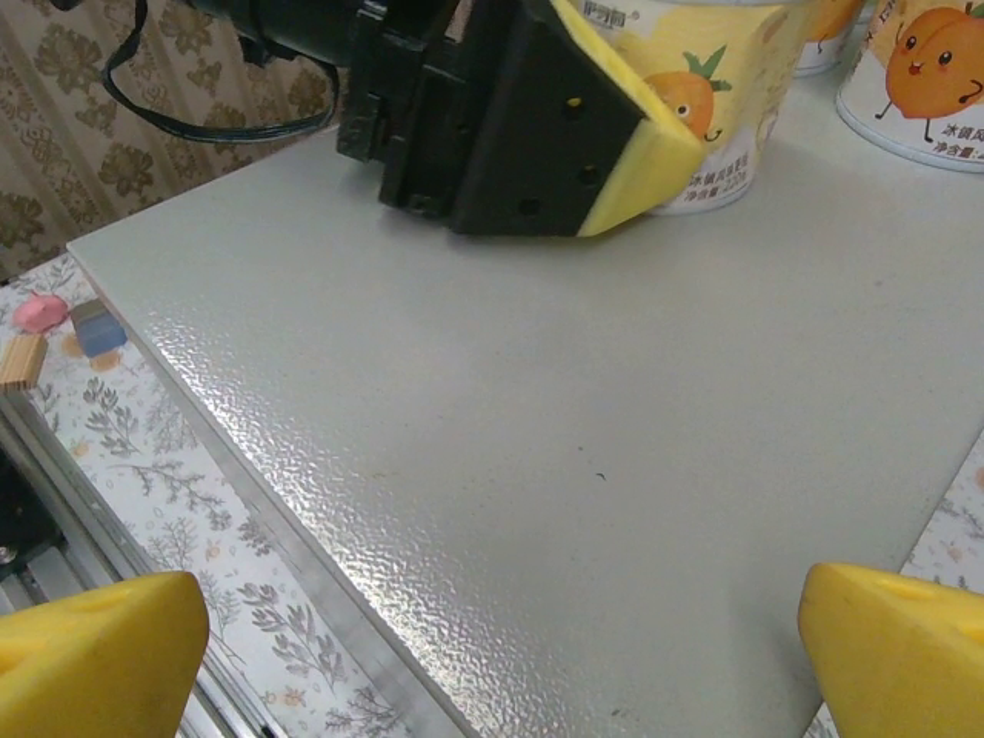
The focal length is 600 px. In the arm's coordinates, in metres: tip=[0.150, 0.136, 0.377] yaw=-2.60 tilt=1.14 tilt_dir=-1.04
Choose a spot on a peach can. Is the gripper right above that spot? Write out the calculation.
Peach can: at (910, 96)
Going straight down, the gripper lands at: (501, 632)
Error right in the image ≈ 0.140 m
Error up in the image ≈ 0.162 m
Image right, in the arm's axes = (cos(yaw), sin(yaw)) = (cos(-2.60), sin(-2.60)) = (-0.857, -0.516)
Image up, in the arm's axes = (-sin(yaw), cos(yaw)) = (0.516, -0.857)
Move = error right * image right + error up * image up = 0.140 * (-0.857, -0.516) + 0.162 * (0.516, -0.857) = (-0.036, -0.211) m
Target = tip + move = (0.150, 0.136) + (-0.036, -0.211) = (0.114, -0.075) m
Length of the move = sqrt((-0.036)^2 + (-0.211)^2) = 0.214 m
Lined up (within 0.02 m)? 0.214 >= 0.02, so no
